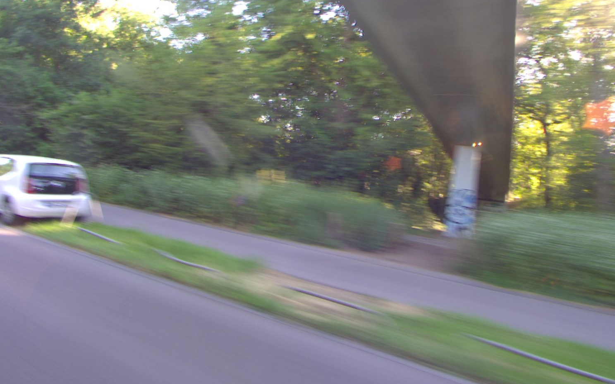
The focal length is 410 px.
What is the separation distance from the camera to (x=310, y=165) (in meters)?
22.7

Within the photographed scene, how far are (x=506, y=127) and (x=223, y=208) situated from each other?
45.8ft

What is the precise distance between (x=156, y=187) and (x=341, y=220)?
6.35 metres

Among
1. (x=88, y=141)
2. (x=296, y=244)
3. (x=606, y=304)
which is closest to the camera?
(x=606, y=304)

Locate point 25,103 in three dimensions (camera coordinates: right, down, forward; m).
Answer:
(-13.21, -3.98, 18.88)

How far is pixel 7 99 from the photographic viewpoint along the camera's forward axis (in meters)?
18.0

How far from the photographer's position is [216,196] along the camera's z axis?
38.2 ft

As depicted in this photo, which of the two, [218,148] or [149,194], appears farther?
[218,148]

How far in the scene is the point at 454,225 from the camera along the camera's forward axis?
1994 centimetres

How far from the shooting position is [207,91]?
13470 mm

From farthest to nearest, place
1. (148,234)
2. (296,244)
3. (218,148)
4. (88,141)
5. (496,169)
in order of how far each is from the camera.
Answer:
(496,169), (218,148), (88,141), (296,244), (148,234)

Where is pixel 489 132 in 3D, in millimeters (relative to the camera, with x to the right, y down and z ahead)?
(8518, -2676, 19259)

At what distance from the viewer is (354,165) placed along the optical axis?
20080mm

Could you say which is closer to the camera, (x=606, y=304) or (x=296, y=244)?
(x=606, y=304)

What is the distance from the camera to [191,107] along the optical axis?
1481 centimetres

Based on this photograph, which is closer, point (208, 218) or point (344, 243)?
point (344, 243)

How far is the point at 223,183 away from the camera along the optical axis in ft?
41.6

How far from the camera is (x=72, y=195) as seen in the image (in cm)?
935

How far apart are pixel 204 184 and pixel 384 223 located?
560 centimetres

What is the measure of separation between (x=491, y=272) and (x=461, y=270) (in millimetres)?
633

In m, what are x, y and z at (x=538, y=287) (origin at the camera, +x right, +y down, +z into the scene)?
(4.41, 1.77, 7.91)

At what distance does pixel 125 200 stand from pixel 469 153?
15237mm

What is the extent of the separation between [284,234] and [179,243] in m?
3.27
